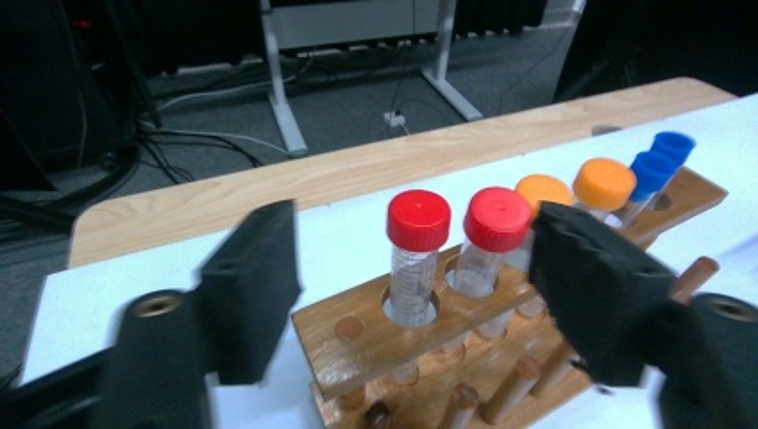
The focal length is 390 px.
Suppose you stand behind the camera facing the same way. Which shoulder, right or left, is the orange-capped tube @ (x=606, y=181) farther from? left
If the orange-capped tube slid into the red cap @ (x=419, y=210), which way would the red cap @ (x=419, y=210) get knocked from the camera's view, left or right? left
